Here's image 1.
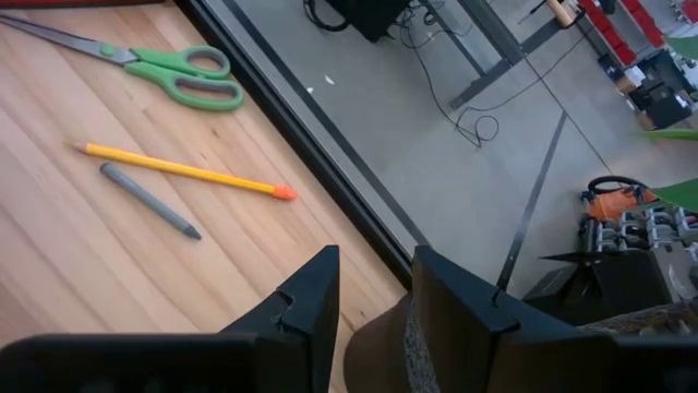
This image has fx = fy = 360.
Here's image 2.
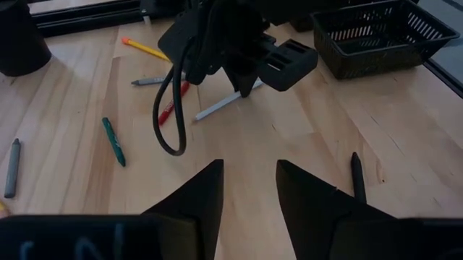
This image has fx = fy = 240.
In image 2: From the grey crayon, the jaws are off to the right as seen in the photo.
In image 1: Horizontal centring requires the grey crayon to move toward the right.
